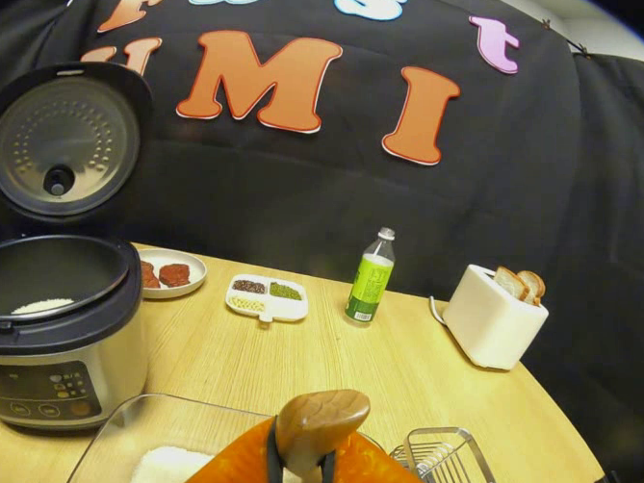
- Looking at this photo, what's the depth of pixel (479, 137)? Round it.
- approximately 71cm
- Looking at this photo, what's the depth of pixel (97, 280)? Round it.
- approximately 30cm
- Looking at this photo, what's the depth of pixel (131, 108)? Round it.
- approximately 25cm
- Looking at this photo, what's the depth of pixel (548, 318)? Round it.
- approximately 74cm
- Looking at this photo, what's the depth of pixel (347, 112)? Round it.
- approximately 69cm
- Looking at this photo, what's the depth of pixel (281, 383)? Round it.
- approximately 35cm
